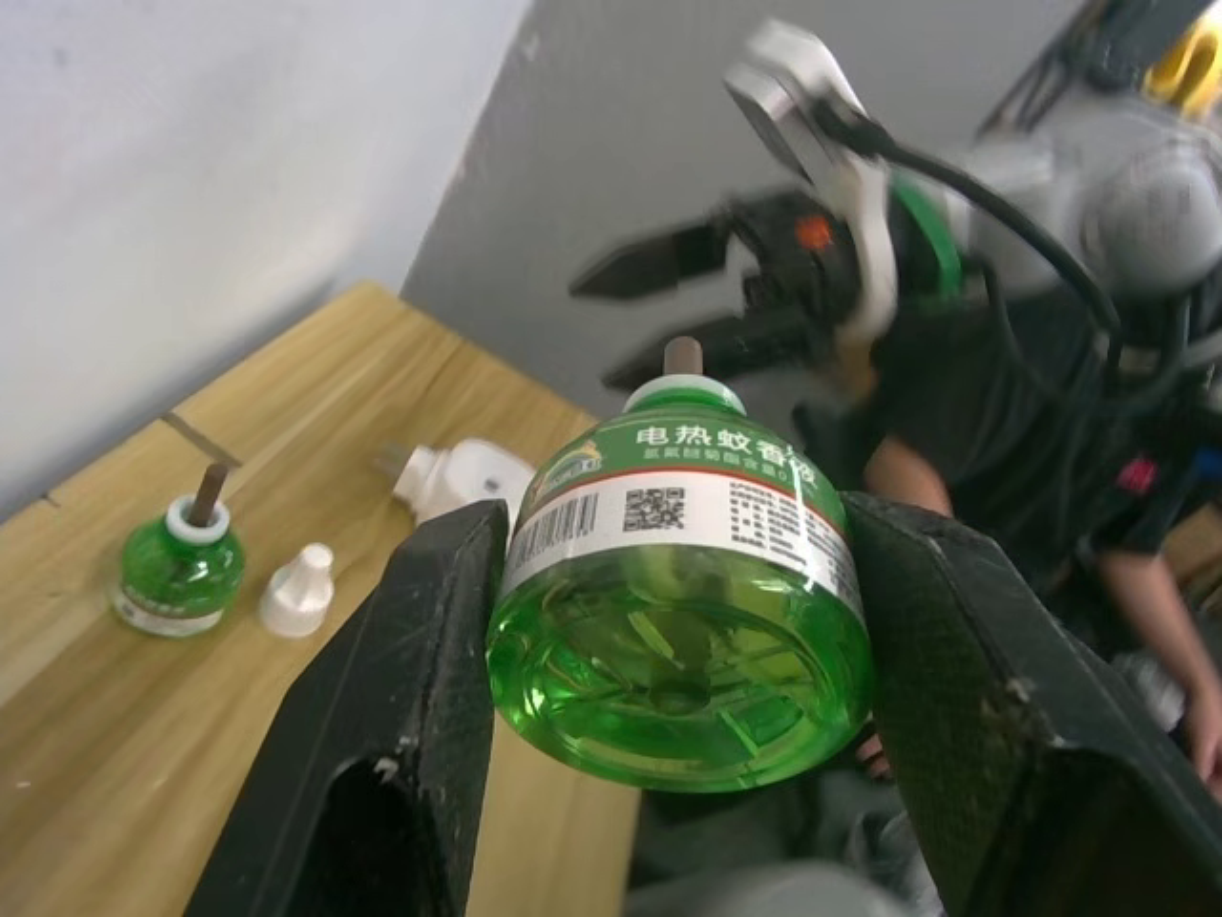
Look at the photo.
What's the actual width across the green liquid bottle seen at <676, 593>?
Around 4.8 centimeters across.

